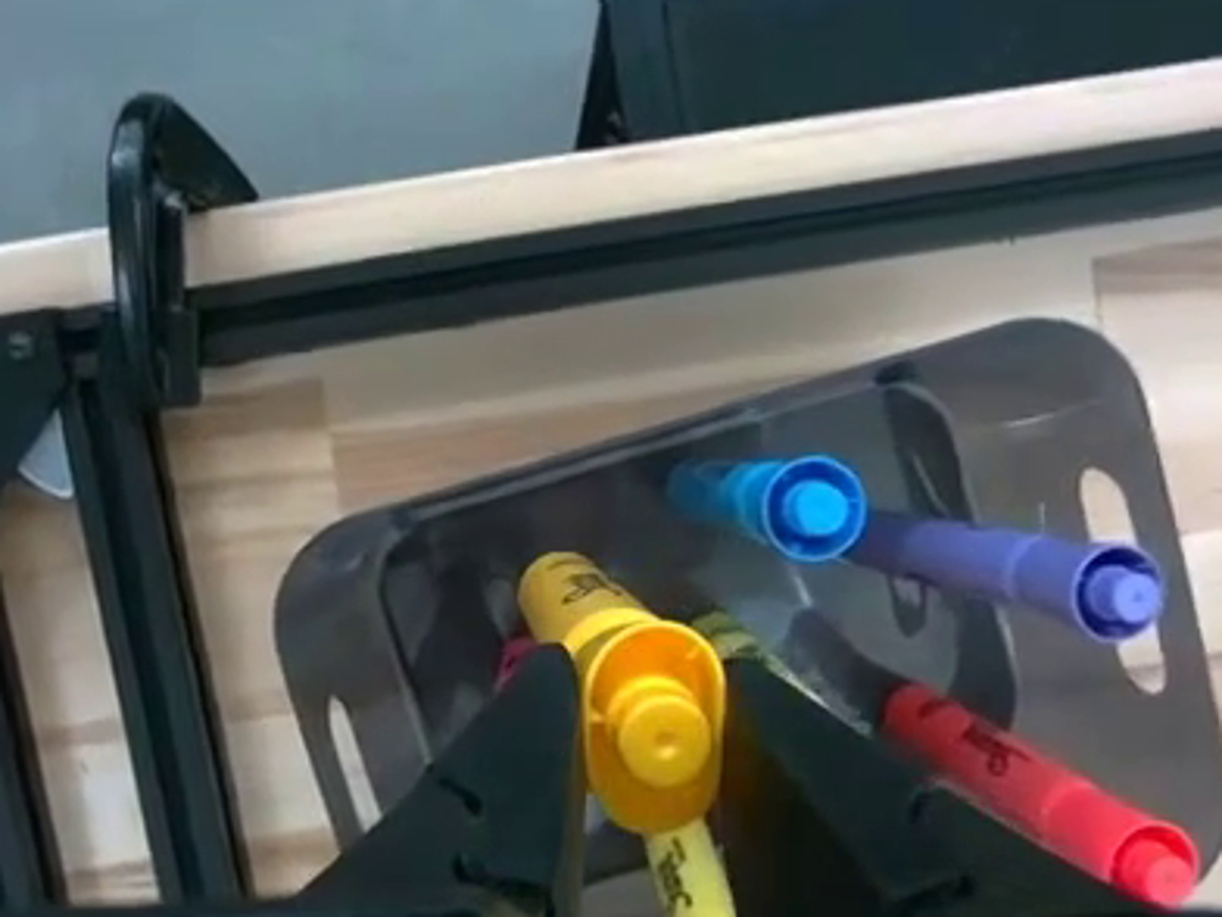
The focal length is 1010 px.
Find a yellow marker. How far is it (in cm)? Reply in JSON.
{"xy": [646, 665], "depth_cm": 10.4}
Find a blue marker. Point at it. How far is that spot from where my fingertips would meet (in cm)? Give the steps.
Where the fingertips would meet: pixel (663, 700), depth ~ 11.0 cm
Blue marker: pixel (787, 500), depth ~ 17.9 cm
Ahead = object depth - fingertip depth = 17.9 - 11.0 = 6.9 cm
Right of the fingertips ~ 2.8 cm
Down from the fingertips ~ -2.3 cm
Total distance = sqrt(ahead**2 + right**2 + down**2) = sqrt(6.9**2 + 2.8**2 + (-2.3)**2) = 7.8 cm
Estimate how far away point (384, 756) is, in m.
0.300
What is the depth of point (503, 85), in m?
1.087
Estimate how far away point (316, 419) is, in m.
0.292
